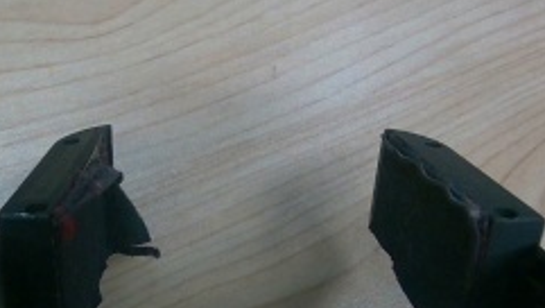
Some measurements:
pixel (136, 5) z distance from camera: 13.4 cm
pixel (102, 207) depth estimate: 8.2 cm
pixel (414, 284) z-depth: 8.8 cm
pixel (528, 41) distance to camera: 15.8 cm
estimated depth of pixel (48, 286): 6.5 cm
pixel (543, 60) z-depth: 15.6 cm
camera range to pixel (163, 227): 11.0 cm
